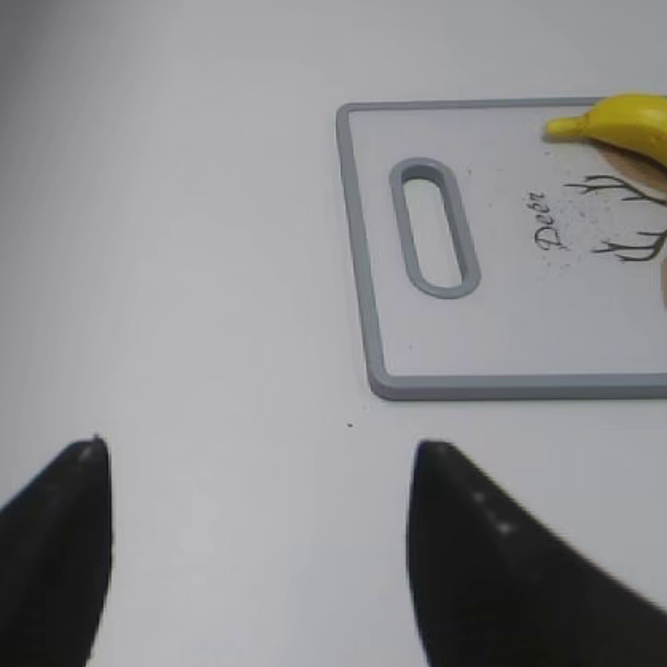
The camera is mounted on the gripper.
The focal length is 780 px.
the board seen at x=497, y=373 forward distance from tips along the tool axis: 250mm
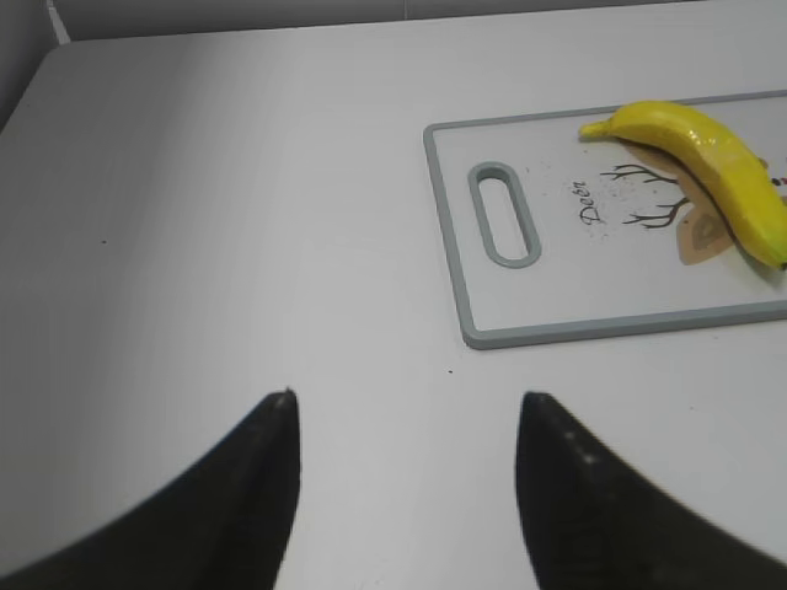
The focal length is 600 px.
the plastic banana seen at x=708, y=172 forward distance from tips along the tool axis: 346mm
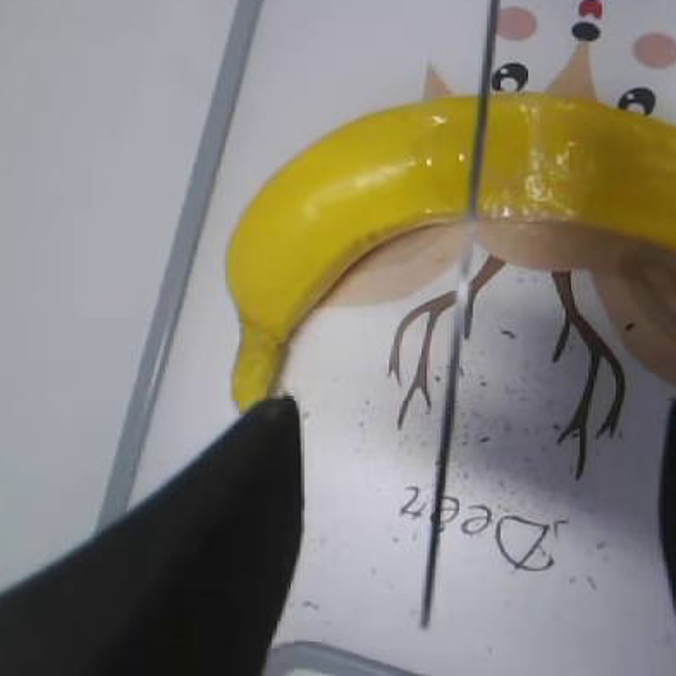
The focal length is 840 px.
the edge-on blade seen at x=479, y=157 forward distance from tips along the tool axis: 112mm
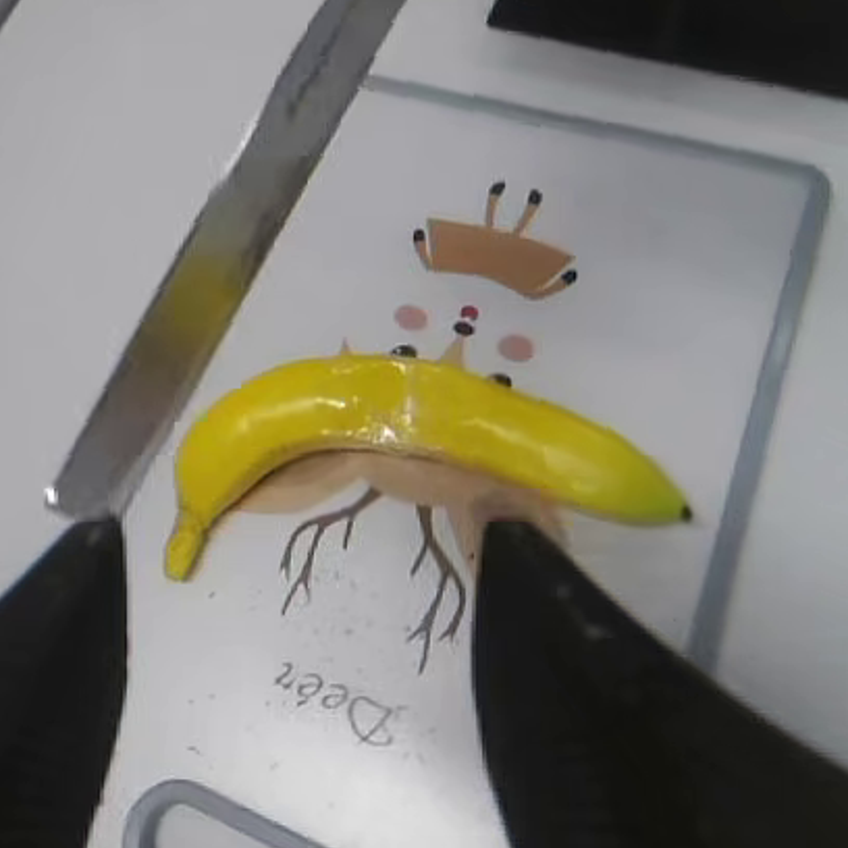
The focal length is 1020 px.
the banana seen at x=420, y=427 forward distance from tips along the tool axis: 224mm
